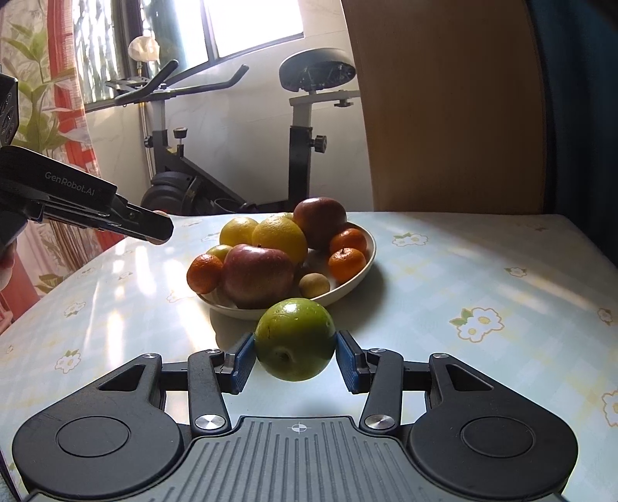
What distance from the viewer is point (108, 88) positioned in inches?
43.85

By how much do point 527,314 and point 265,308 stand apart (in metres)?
0.236

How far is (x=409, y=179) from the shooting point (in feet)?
1.431

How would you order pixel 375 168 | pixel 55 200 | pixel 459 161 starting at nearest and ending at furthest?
pixel 55 200, pixel 459 161, pixel 375 168

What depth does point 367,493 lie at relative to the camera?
3.8 cm

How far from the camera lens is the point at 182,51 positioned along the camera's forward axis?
112.9cm

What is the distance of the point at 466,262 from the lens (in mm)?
281

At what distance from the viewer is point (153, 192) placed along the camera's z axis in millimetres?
1074

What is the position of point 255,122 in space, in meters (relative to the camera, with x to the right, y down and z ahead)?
(-0.175, -0.627, 1.091)

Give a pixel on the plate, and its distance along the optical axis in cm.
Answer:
[347, 287], 24.6 cm

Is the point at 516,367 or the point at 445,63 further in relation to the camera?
the point at 445,63

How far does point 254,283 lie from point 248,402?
9.6cm

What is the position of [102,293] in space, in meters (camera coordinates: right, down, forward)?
(-0.302, 0.032, 0.373)

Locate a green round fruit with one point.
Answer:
[294, 340]

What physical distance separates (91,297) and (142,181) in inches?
47.28

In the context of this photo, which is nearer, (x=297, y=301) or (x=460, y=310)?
(x=297, y=301)

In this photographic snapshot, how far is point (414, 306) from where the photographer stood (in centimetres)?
24.1

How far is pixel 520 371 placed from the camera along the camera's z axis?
0.501ft

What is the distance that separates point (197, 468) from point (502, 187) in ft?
1.699
